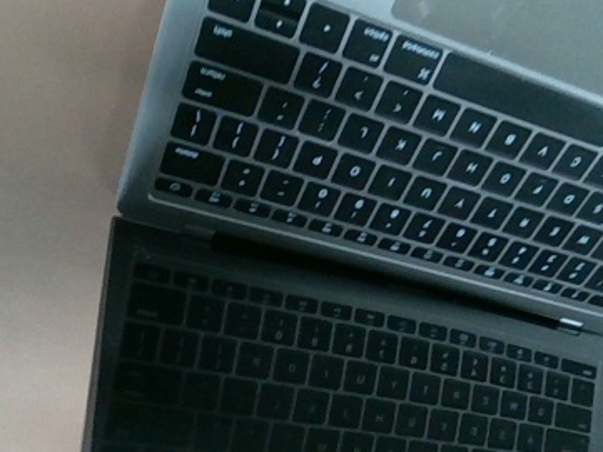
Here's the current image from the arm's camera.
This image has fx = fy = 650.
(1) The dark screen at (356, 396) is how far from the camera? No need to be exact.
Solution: 0.26 m
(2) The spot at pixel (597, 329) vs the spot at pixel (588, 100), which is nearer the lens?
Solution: The spot at pixel (588, 100)
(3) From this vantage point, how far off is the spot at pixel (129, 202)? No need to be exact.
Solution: 0.29 m
